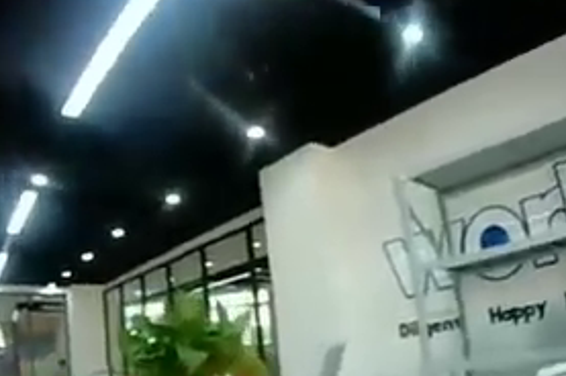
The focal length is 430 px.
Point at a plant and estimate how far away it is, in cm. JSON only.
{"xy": [182, 352], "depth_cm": 90.4}
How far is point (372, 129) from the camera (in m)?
3.198
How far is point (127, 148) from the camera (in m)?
3.903
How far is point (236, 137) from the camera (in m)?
3.866
